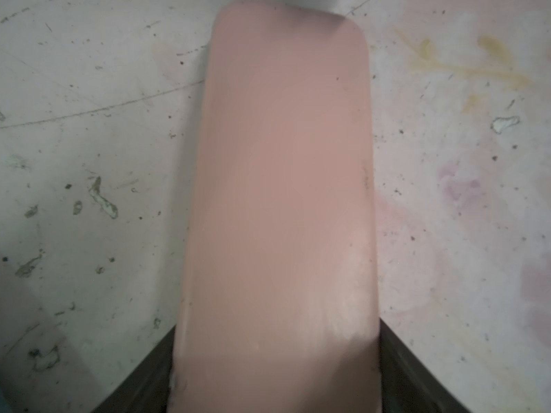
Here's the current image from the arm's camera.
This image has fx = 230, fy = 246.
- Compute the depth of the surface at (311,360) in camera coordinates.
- 8.0 centimeters.
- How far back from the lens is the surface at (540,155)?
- 12.5 centimeters.
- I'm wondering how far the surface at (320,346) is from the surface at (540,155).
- 15.5 centimeters.
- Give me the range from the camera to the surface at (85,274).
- 10.6 centimeters.
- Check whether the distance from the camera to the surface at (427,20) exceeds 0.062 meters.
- Yep.
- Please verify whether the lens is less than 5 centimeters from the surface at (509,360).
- Nope.
